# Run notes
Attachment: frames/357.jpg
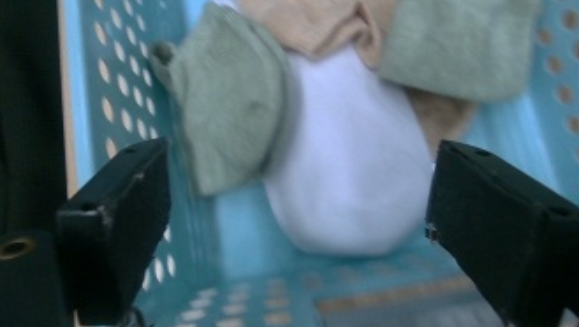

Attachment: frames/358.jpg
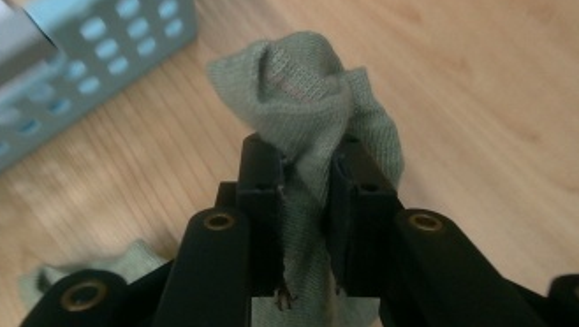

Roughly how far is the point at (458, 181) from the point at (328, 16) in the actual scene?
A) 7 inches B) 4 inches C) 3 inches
B) 4 inches
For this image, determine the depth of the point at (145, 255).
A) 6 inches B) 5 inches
A) 6 inches
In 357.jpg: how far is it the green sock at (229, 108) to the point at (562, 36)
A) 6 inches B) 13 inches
A) 6 inches
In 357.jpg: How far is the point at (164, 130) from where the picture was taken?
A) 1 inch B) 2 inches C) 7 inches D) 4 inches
C) 7 inches
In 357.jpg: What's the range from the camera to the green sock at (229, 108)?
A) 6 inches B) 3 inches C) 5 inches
A) 6 inches
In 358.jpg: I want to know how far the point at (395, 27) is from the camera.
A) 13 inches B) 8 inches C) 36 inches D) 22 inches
B) 8 inches
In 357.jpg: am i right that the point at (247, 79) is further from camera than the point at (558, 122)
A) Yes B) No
B) No
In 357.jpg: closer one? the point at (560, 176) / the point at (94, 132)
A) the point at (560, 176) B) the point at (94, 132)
B) the point at (94, 132)
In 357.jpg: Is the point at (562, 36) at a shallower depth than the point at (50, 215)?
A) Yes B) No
A) Yes
